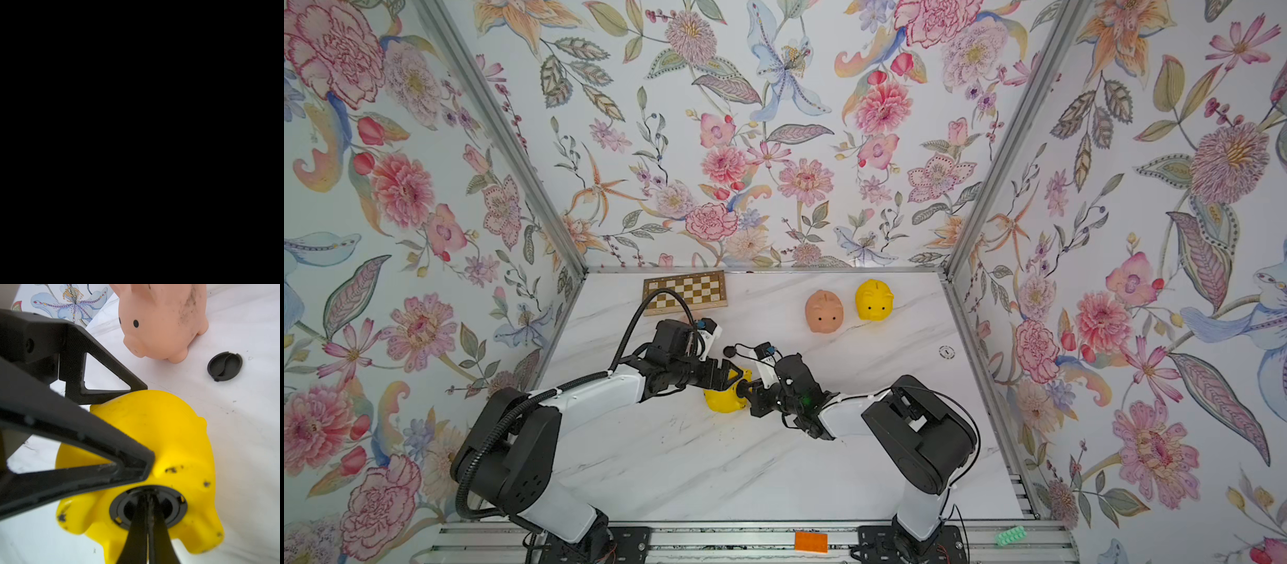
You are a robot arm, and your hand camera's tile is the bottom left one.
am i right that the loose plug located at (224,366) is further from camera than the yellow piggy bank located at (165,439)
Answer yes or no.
yes

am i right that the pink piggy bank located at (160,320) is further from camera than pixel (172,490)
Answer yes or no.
yes

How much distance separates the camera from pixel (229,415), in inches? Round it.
Its depth is about 6 in.

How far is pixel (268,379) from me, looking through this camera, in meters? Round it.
It's roughly 0.15 m from the lens.

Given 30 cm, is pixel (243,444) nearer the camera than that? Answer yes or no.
yes

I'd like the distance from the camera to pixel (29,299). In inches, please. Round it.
About 18 in.

